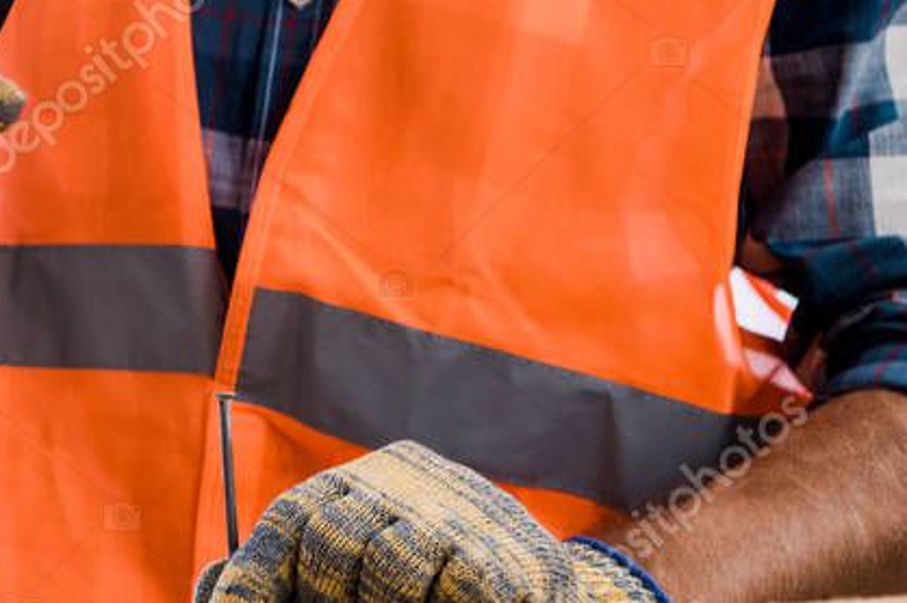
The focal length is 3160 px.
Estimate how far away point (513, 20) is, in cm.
146.8
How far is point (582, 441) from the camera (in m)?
1.459
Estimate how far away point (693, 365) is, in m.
1.471
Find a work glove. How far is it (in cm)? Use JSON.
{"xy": [411, 558], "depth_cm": 115.0}
